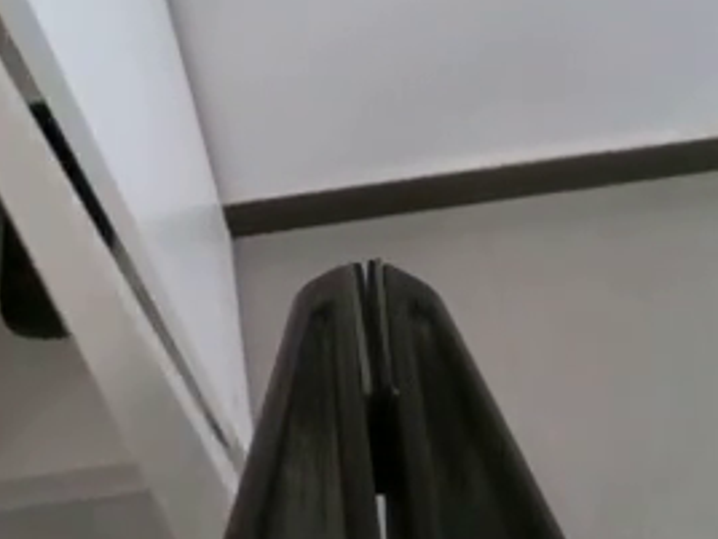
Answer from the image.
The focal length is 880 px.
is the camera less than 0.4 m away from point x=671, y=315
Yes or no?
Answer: No
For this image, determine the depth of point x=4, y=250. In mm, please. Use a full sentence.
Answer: The range from the camera to point x=4, y=250 is 613 mm.
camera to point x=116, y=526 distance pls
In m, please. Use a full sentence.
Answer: From where the picture was taken, point x=116, y=526 is about 0.905 m away.
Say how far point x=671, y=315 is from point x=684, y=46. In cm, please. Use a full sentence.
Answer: The straight-line distance between point x=671, y=315 and point x=684, y=46 is 28.5 cm.
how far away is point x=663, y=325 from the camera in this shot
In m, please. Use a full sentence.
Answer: In camera coordinates, point x=663, y=325 has a depth of 0.967 m.
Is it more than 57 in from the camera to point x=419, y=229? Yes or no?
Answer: No
